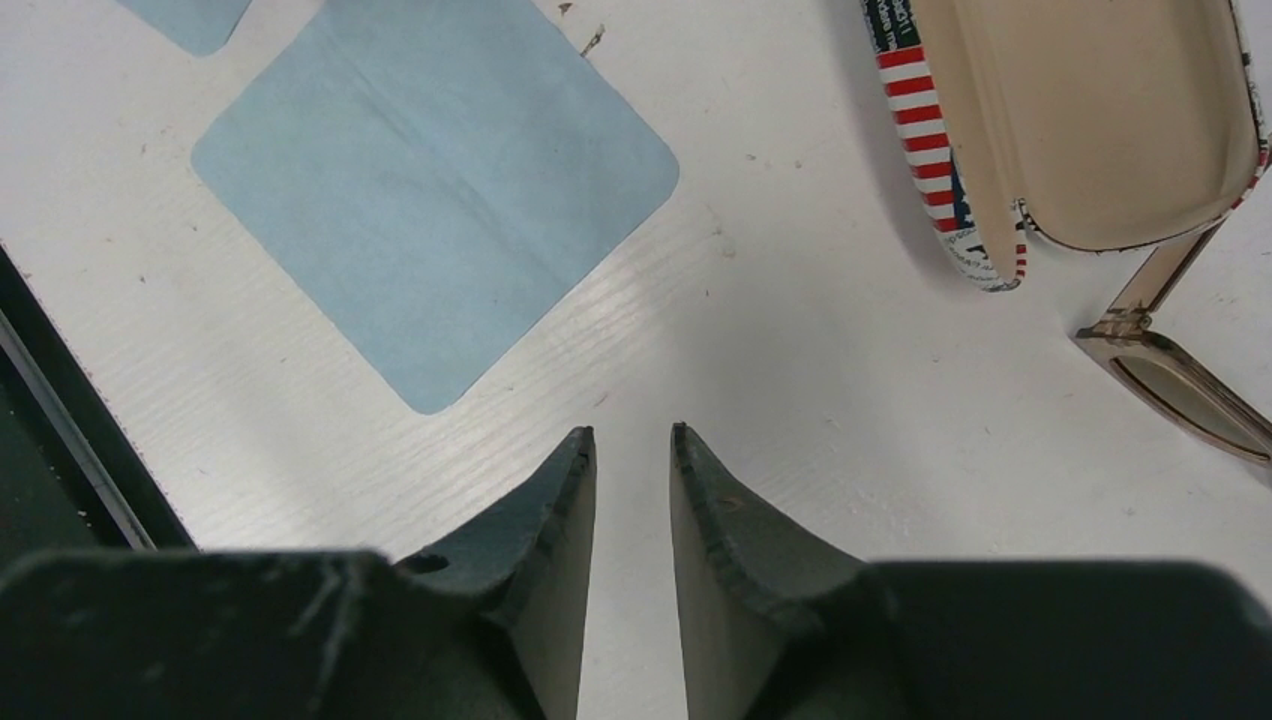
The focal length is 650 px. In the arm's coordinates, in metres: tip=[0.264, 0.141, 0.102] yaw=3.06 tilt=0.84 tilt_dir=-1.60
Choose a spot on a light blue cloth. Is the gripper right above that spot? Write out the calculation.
Light blue cloth: at (431, 158)
Spot straight below the gripper: (650, 403)
Offset right in the picture ≈ -0.081 m
Offset up in the picture ≈ 0.092 m
Picture right, in the arm's axes = (cos(yaw), sin(yaw)) = (cos(3.06), sin(3.06)) = (-0.997, 0.082)
Picture up, in the arm's axes = (-sin(yaw), cos(yaw)) = (-0.082, -0.997)
Move = offset right * picture right + offset up * picture up = -0.081 * (-0.997, 0.082) + 0.092 * (-0.082, -0.997) = (0.073, -0.098) m
Target = tip + move = (0.264, 0.141) + (0.073, -0.098) = (0.337, 0.043) m
Distance to move = sqrt(0.073^2 + (-0.098)^2) = 0.122 m
Lined up (within 0.02 m)? 0.122 >= 0.02, so no
